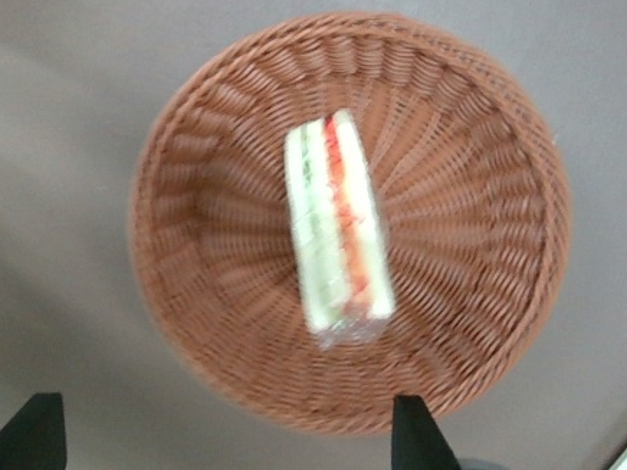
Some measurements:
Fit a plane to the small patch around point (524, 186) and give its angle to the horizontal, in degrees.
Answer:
62 deg
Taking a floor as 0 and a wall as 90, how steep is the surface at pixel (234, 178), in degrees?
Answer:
3 deg
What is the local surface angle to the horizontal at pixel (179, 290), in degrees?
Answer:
56 deg
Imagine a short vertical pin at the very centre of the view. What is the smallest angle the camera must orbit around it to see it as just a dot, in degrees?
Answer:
14 deg
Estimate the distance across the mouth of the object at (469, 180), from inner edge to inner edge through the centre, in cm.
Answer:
27.4 cm
